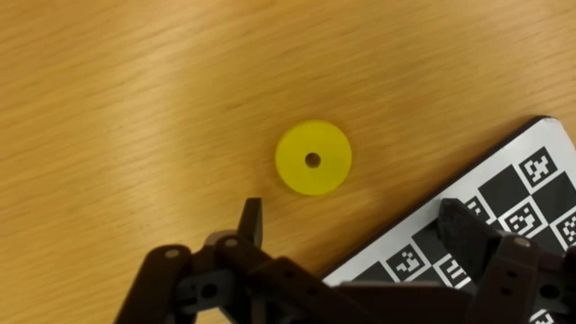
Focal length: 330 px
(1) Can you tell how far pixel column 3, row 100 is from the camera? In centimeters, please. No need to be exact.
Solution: roughly 16 centimetres
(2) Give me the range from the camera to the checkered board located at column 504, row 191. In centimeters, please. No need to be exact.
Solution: roughly 16 centimetres
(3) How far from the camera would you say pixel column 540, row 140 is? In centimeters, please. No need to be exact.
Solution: roughly 16 centimetres
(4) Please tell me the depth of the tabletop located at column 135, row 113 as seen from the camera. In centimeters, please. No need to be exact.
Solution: roughly 16 centimetres
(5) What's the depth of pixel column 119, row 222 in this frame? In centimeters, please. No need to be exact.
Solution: roughly 17 centimetres
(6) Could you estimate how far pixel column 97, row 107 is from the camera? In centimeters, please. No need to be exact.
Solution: roughly 16 centimetres
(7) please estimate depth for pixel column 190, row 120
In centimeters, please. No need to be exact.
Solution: roughly 16 centimetres
